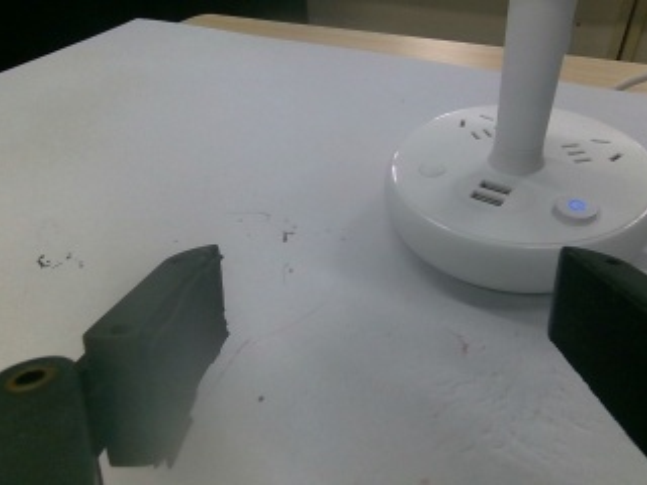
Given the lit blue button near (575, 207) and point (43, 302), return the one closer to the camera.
The lit blue button near (575, 207)
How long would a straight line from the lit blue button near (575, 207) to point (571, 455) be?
0.087 meters
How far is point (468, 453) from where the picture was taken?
0.134 meters
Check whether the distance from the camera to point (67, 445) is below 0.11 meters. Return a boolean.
True
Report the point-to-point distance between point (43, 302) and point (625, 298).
0.233 meters
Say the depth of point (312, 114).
0.316 meters
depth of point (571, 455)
0.128 meters
